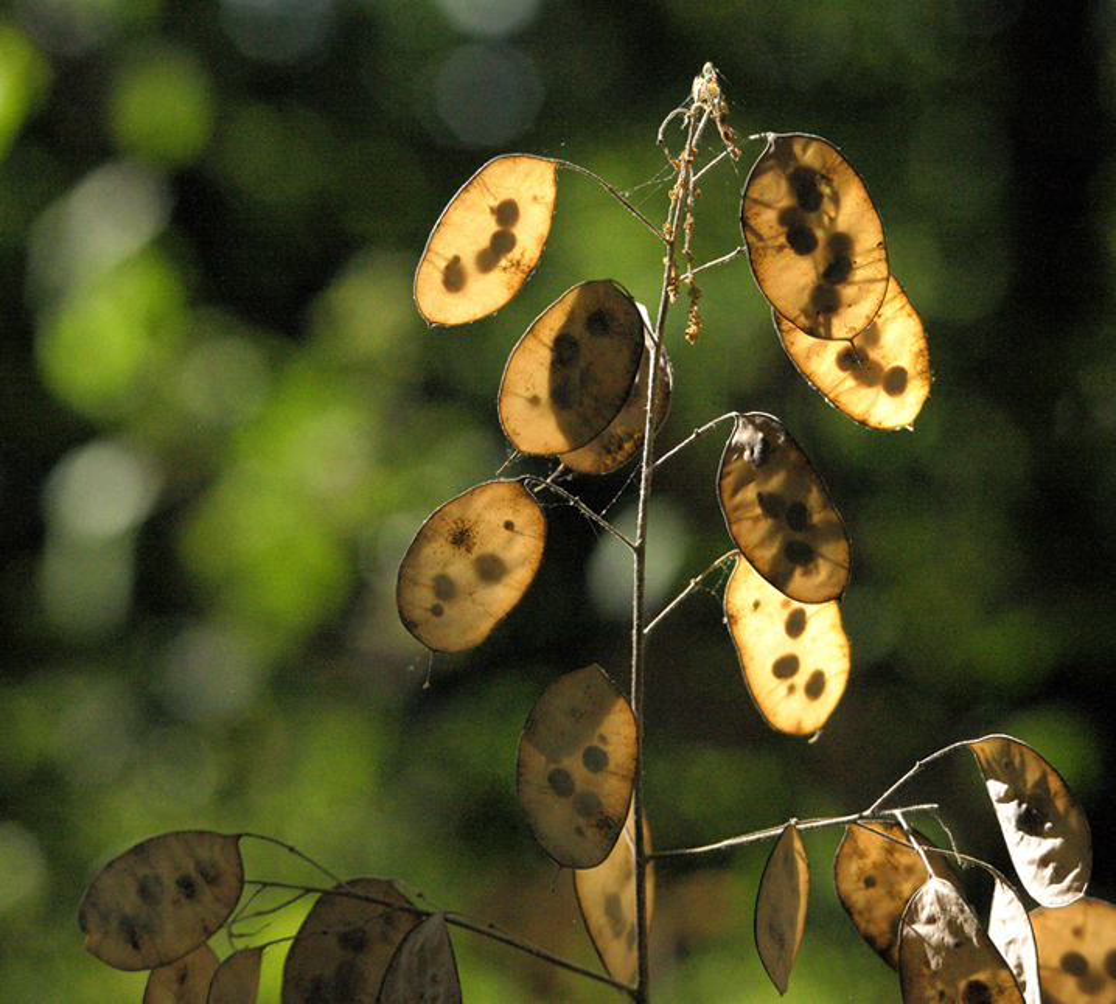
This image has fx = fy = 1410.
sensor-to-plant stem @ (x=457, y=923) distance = 29.5 centimetres
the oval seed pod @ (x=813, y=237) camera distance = 28.4 centimetres
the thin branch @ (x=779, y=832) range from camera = 31.0 centimetres
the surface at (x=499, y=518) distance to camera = 31.0 centimetres
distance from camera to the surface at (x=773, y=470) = 28.8 centimetres
